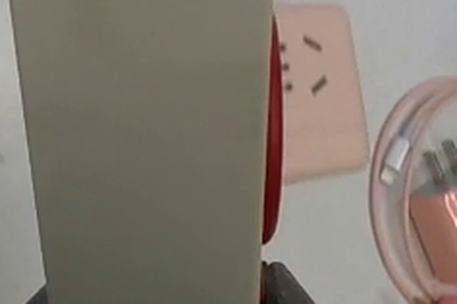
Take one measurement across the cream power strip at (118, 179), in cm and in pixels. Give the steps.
Actual size ≈ 2.8 cm
Edges: (33, 179), (263, 179)
Size in pixels = 263 − 33 = 230 px
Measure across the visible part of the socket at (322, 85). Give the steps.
Actual size ≈ 5.6 cm
Edges: (319, 5), (326, 174)
Size in pixels = √((326 − 319)² + (174 − 5)²) = 169 px
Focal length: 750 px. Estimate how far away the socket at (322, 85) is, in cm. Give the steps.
Distance = focal length × actual size / size in pixels = 750 × 5.6 / 169 = 24.9 cm
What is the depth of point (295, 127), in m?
0.238
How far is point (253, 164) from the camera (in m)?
0.092
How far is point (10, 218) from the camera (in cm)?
24.9
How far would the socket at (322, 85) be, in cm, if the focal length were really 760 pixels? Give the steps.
Distance = focal length × actual size / size in pixels = 760 × 5.6 / 169 = 25.2 cm
